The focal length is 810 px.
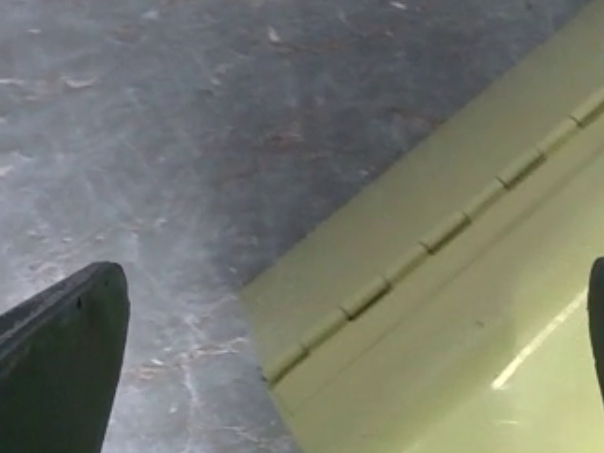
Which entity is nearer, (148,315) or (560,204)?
(560,204)

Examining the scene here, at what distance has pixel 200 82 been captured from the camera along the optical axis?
35.6cm

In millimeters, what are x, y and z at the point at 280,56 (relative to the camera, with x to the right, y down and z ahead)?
(-9, -76, 359)

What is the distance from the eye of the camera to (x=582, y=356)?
17.3 centimetres

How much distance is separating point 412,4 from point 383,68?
0.108ft

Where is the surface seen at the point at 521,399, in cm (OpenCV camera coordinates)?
(4.7, 3.7, 17.1)

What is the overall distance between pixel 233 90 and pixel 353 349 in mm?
202

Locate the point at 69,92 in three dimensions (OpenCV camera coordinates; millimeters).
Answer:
(-98, -58, 350)

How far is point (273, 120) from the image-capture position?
1.183 ft

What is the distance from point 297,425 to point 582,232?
0.07 meters

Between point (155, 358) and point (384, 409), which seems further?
point (155, 358)

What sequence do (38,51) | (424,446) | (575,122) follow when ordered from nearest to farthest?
(424,446) → (575,122) → (38,51)

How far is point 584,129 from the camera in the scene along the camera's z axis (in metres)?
0.19

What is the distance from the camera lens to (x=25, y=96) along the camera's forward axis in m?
0.35

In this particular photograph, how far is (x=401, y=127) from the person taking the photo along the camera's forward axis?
1.208 ft

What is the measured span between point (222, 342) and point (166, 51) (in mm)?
130

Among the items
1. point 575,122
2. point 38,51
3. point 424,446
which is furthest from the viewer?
point 38,51

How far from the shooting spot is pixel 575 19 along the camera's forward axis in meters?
0.37

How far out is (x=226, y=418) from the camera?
1.197 feet

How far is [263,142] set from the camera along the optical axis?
1.183ft

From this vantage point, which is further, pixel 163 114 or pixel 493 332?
pixel 163 114

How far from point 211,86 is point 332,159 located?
6.3 cm

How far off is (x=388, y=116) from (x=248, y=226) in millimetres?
81
